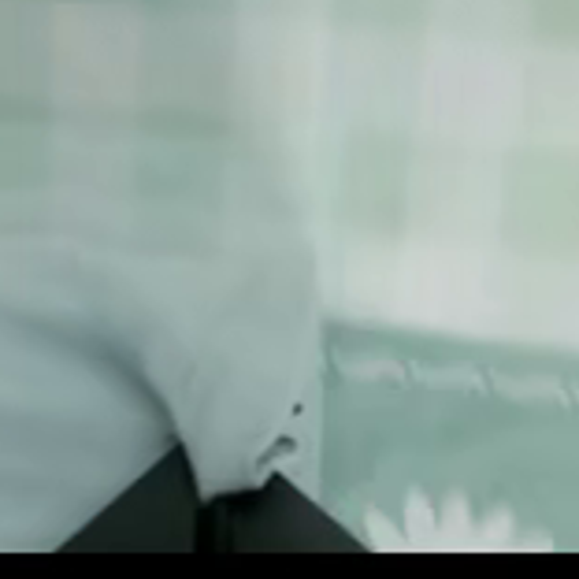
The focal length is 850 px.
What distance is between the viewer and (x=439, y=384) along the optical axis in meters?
0.406

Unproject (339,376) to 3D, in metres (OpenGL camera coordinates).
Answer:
(0.023, -0.041, -0.407)

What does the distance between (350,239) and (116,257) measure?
0.359ft

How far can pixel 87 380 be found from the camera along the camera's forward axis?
402 mm

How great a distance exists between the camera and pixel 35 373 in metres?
0.402

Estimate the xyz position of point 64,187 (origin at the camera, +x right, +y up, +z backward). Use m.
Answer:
(-0.105, 0.048, -0.392)

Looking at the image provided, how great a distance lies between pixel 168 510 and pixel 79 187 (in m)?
0.271

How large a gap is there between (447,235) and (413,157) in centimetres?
3.8

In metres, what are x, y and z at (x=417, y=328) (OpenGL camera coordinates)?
(0.059, -0.018, -0.400)

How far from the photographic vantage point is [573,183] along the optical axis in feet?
1.254

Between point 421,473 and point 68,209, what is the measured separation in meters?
0.211

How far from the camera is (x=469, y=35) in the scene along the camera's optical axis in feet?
1.206

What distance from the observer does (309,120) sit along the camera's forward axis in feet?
1.244

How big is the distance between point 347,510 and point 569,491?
10.4 cm

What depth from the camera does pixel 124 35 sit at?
37.3 cm

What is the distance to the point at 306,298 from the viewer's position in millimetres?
398

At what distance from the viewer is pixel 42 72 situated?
379 millimetres

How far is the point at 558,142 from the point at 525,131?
0.015 m
